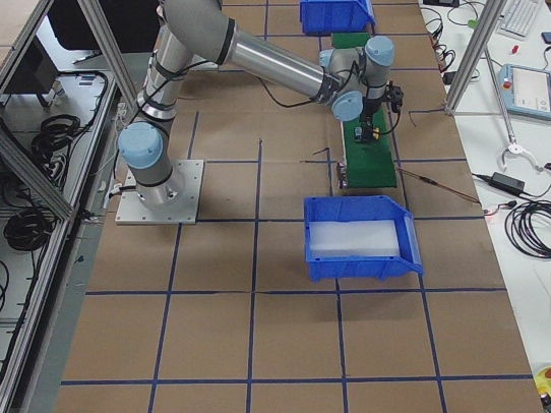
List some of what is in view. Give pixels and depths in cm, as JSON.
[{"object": "teach pendant tablet", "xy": [531, 92], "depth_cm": 152.7}, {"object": "coiled black cable", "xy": [518, 225], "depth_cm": 124.5}, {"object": "black power adapter", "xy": [502, 180], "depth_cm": 132.7}, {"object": "aluminium frame post", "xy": [488, 20], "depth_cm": 109.9}, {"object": "red black wire pair", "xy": [430, 182], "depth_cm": 124.5}, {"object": "white foam pad right bin", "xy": [328, 238], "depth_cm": 111.4}]
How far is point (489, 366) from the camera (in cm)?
95.5
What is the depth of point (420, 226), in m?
1.164
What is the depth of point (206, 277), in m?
1.088
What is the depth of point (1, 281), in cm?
178.7
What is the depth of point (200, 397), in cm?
93.0
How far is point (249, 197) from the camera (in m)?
1.226
